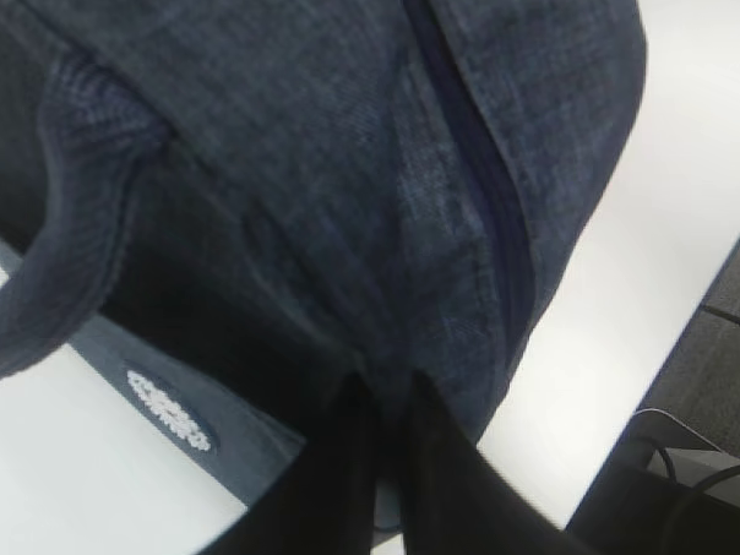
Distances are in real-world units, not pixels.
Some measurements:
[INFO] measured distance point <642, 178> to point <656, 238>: 0.03 m
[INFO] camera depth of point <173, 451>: 0.25 m
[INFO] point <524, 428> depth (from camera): 0.26 m
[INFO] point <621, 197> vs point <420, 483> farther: point <621, 197>
